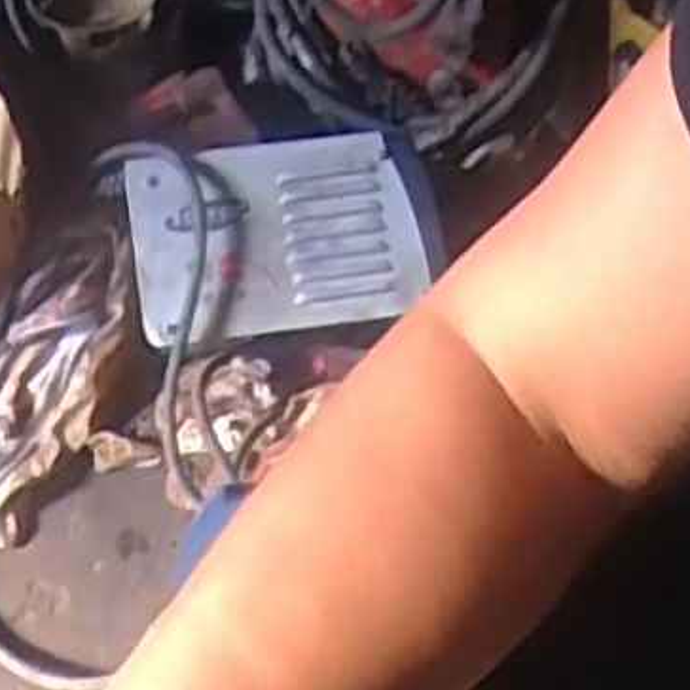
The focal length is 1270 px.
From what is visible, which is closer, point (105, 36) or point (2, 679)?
point (2, 679)

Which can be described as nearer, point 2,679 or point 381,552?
point 381,552

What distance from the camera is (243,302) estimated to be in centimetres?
91.8

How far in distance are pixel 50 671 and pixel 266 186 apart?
0.362 meters

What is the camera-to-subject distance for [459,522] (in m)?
0.310

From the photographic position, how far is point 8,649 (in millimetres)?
841

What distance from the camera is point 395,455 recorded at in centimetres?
31.0

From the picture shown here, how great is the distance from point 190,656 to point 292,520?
40 mm

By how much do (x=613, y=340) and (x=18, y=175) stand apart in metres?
0.667

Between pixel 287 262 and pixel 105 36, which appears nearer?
pixel 287 262

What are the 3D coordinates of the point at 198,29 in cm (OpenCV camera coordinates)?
(-12.8, -27.6, 110.9)

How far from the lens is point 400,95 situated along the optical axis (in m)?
1.045

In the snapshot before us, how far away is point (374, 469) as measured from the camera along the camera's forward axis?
0.308 metres

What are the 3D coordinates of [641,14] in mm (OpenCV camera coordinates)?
(229, -256, 967)

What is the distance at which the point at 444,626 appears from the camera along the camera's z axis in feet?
1.012

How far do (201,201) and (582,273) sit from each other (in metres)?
0.647

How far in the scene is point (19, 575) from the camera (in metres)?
0.883

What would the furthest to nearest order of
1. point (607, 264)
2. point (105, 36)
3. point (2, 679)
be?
point (105, 36) > point (2, 679) > point (607, 264)

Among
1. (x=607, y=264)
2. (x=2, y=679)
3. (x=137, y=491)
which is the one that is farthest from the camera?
(x=137, y=491)

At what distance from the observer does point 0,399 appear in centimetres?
92.6

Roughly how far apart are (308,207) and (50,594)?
1.062 feet

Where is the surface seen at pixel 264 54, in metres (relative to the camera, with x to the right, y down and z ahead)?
(-0.067, -0.243, 1.056)

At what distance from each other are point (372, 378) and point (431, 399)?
0.055 ft
